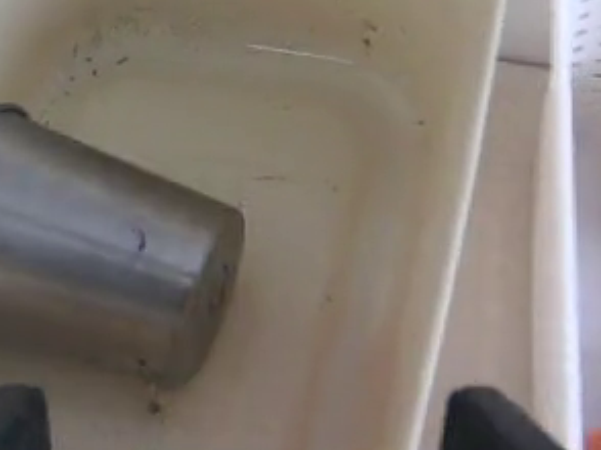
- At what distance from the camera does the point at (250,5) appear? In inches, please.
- 14.1 in
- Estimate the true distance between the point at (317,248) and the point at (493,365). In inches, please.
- 2.6 in
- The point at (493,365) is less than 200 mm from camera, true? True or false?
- false
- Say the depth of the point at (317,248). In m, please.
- 0.338 m
